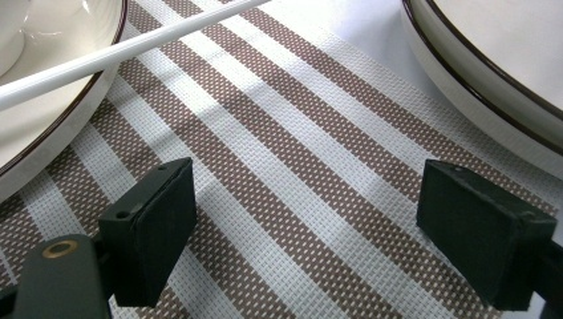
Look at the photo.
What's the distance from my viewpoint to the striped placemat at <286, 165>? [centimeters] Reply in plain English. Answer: The striped placemat at <286, 165> has a depth from the camera of 11.0 centimeters.
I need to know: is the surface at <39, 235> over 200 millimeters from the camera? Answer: No
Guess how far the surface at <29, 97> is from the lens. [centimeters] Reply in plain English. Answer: In this image, the depth of the surface at <29, 97> is roughly 8.1 centimeters.
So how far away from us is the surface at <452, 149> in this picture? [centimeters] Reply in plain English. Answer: Seen from the camera, the surface at <452, 149> lies at a depth of 11.5 centimeters.
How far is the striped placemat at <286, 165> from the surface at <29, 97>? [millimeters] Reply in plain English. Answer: Going straight from the striped placemat at <286, 165> to the surface at <29, 97> covers 81 millimeters.
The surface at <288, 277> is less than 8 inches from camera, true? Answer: Yes
